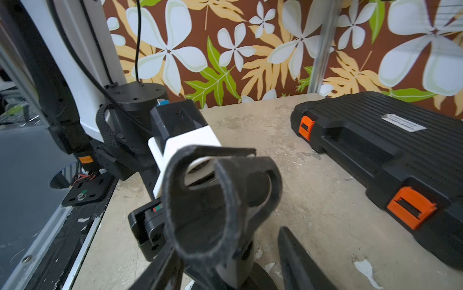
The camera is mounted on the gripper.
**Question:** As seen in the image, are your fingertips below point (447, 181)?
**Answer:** Yes.

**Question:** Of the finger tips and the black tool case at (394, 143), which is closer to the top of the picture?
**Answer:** The black tool case at (394, 143).

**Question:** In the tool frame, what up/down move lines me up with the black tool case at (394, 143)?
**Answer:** 3.7 cm down.

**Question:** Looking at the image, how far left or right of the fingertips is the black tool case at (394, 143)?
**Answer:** 28.6 cm to the right.

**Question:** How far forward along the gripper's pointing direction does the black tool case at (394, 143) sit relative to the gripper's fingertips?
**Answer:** 19.6 cm.

